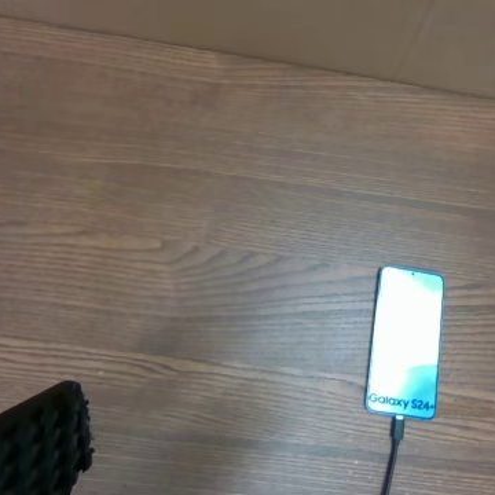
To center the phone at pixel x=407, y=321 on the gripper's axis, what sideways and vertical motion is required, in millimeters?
Right by 114 mm and down by 216 mm
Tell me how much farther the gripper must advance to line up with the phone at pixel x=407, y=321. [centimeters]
33.7 cm
